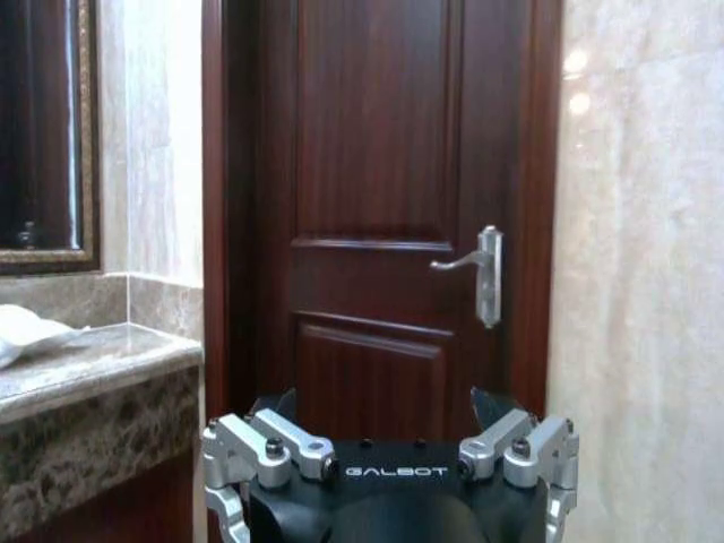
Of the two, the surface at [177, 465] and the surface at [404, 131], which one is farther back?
The surface at [177, 465].

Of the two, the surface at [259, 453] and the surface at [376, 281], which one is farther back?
The surface at [376, 281].

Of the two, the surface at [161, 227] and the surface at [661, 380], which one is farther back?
The surface at [161, 227].

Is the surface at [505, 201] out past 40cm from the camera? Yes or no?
Yes.

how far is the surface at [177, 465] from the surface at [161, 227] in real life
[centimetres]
Around 51.4cm.

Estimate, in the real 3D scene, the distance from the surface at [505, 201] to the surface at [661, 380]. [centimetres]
Around 32.6cm.

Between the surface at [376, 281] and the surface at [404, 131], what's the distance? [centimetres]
Around 25.9cm.

